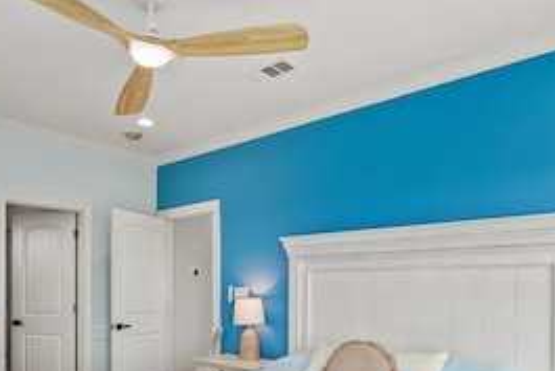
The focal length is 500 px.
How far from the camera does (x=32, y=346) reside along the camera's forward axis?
461 centimetres

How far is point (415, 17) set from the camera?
280 cm

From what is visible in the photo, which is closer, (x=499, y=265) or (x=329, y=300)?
(x=499, y=265)

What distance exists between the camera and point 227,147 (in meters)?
4.61

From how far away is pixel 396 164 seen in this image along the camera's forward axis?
3535 millimetres

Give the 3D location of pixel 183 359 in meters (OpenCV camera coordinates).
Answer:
(-1.07, 1.97, 5.28)

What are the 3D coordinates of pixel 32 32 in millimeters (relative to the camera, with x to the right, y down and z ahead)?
(-1324, -786, 2782)

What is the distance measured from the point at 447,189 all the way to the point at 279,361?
1.57 m

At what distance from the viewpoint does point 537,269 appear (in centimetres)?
279

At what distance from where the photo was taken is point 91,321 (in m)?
4.40

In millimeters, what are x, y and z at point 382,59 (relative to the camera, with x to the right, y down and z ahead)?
(611, -710, 3255)

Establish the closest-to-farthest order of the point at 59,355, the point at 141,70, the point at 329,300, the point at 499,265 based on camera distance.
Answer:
the point at 141,70
the point at 499,265
the point at 329,300
the point at 59,355

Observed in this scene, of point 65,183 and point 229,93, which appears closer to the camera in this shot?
point 229,93

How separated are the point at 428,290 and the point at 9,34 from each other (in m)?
2.82

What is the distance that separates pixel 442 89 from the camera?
3.41 meters

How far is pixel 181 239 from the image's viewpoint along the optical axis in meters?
5.65

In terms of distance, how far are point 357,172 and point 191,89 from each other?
1.30 m

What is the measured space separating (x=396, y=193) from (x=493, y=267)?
82 centimetres

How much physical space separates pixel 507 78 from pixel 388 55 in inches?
27.4

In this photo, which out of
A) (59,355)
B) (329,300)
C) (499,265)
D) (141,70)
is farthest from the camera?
(59,355)

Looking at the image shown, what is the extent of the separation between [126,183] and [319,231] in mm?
2172

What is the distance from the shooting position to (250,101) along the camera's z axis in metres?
3.84

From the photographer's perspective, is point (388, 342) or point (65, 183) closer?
point (388, 342)
